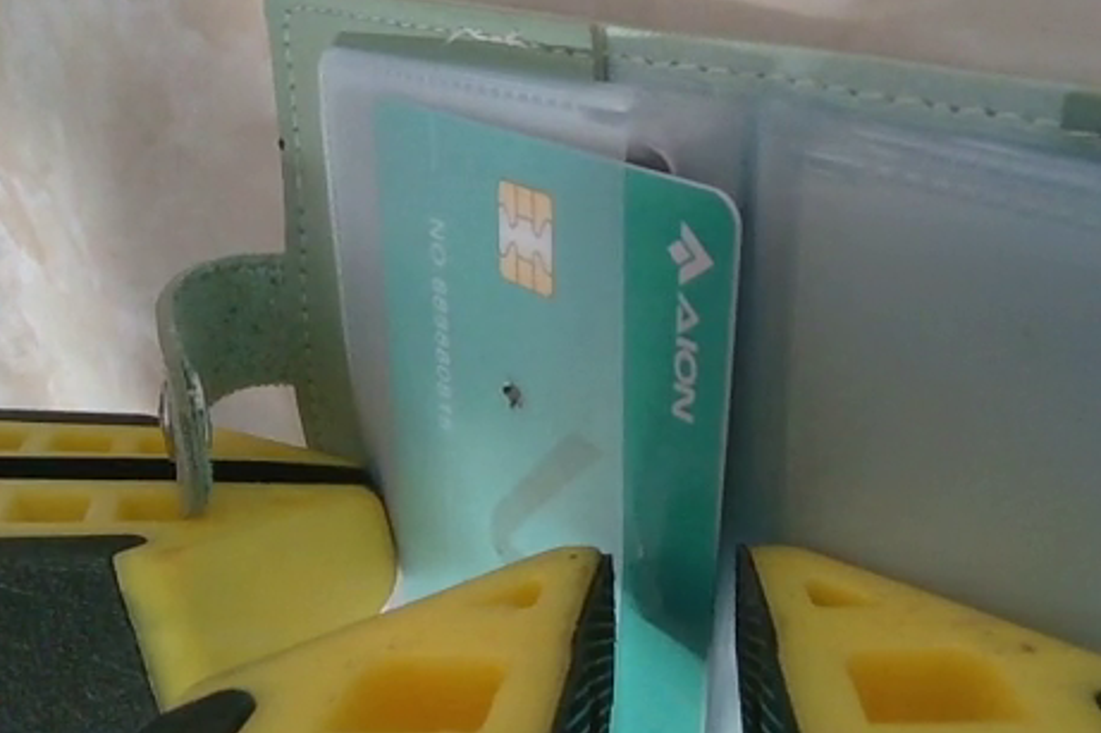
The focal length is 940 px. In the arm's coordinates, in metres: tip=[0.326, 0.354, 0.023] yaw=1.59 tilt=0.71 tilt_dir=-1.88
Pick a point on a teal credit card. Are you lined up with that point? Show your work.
Teal credit card: pixel (552, 347)
Spot straight below the gripper: (694, 579)
Offset right in the picture ≈ -0.019 m
Offset up in the picture ≈ 0.020 m
Picture right, in the arm's axes = (cos(yaw), sin(yaw)) = (cos(1.59), sin(1.59)) = (-0.019, 1.000)
Picture up, in the arm's axes = (-sin(yaw), cos(yaw)) = (-1.000, -0.019)
Move = offset right × picture right + offset up × picture up = -0.019 × (-0.019, 1.000) + 0.020 × (-1.000, -0.019) = (-0.020, -0.019) m
Target = tip + move = (0.326, 0.354) + (-0.020, -0.019) = (0.306, 0.335) m
Length of the move = √((-0.020)² + (-0.019)²) = 0.028 m
Lined up (within 0.02 m)? 0.028 ≥ 0.02, so no
